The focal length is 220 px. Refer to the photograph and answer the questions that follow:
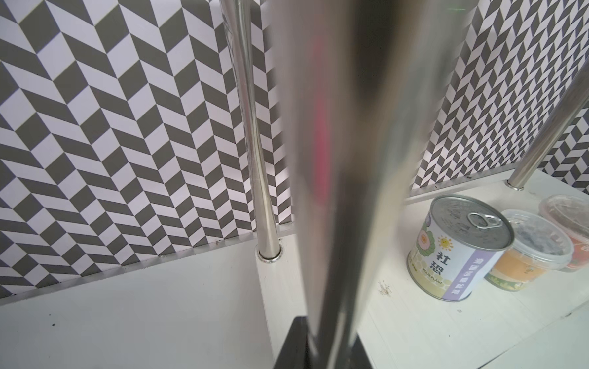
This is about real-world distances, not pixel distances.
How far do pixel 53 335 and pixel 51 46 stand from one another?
28.9 centimetres

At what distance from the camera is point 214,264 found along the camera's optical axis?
0.34 metres

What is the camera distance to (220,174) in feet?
1.07

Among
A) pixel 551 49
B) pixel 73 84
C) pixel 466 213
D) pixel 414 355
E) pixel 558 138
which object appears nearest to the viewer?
pixel 414 355

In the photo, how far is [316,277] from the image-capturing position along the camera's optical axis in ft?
0.21

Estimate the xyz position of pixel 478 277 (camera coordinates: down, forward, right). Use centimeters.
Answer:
(8.4, 20.0, 18.0)

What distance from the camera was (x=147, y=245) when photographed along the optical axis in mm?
351

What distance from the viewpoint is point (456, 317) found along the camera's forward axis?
0.684 feet

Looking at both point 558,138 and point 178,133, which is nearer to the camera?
point 178,133

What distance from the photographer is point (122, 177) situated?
0.29 meters

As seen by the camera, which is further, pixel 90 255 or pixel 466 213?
pixel 90 255

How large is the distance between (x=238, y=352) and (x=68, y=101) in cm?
29.7

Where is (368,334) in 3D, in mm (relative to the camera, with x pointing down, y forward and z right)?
(132, 199, 70)

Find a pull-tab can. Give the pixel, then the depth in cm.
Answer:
[455, 247], 18.9 cm

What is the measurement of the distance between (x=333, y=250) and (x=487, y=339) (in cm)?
24.9

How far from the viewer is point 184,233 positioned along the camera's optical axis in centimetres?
35.9

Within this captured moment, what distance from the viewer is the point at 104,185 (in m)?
0.29

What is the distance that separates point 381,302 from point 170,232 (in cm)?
31.0
